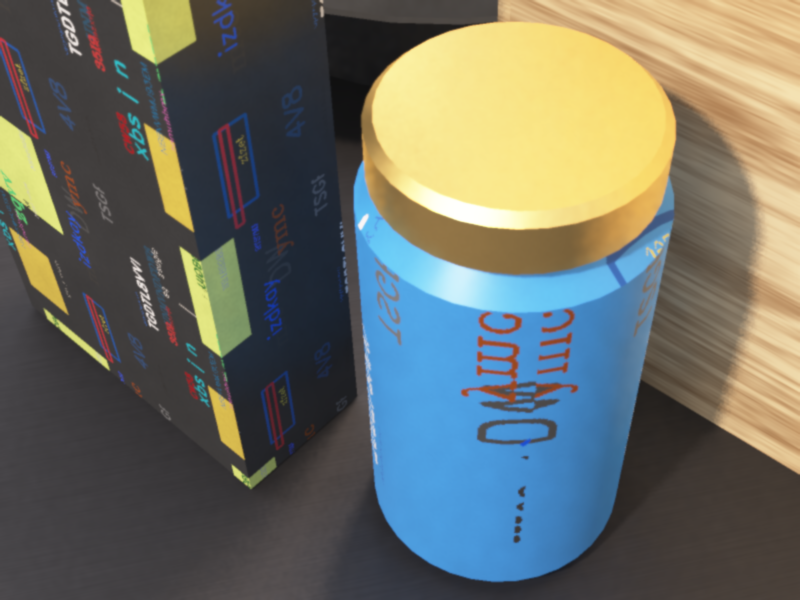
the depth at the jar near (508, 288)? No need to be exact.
20 centimeters.
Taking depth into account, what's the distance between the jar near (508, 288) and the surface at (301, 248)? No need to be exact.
7 centimeters.
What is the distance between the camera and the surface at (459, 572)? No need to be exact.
28 centimeters.
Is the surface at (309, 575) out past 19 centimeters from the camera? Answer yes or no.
Yes.
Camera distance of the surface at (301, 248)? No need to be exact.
26 centimeters.
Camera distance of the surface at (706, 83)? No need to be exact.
24 centimeters.
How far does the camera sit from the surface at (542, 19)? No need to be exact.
26 centimeters.
